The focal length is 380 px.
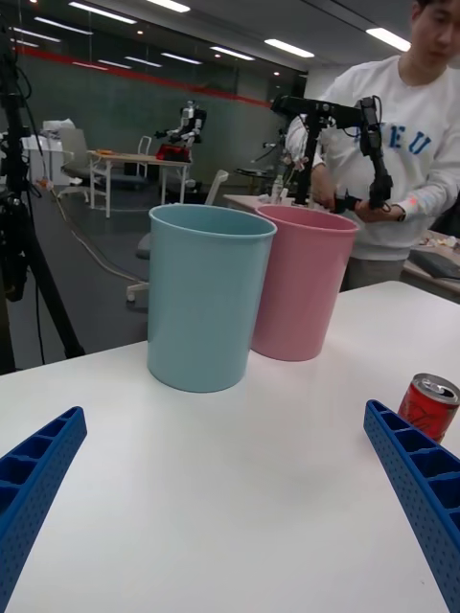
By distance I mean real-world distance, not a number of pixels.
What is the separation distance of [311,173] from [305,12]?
13.351 feet

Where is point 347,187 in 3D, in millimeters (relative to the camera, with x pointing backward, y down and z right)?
(-1055, -341, 334)

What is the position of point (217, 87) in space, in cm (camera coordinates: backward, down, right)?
(-505.1, -298.6, -15.6)

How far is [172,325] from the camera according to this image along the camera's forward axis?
16.59 inches

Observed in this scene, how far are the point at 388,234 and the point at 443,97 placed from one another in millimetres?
355

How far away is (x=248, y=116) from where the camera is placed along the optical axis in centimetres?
533.4

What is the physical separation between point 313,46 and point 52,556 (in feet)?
18.353

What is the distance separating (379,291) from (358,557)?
70.9 cm

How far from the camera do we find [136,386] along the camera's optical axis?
0.453m

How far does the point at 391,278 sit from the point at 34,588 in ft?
3.843

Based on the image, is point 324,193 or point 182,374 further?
point 324,193

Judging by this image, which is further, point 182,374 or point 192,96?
point 192,96

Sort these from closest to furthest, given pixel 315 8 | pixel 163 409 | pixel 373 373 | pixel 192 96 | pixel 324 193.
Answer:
pixel 163 409 → pixel 373 373 → pixel 324 193 → pixel 315 8 → pixel 192 96

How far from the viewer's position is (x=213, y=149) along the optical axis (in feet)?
17.248

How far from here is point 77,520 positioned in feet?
0.987

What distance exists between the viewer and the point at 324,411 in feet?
1.551

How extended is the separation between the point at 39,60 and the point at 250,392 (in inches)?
201.92

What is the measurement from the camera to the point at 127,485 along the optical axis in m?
0.336

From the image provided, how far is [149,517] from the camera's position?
0.314 m

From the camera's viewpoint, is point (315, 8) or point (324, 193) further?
point (315, 8)

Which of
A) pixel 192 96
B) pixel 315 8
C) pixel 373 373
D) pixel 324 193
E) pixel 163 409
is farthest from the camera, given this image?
pixel 192 96

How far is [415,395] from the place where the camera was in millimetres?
389

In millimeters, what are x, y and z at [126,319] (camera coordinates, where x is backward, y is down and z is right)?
(-2211, 64, -602)
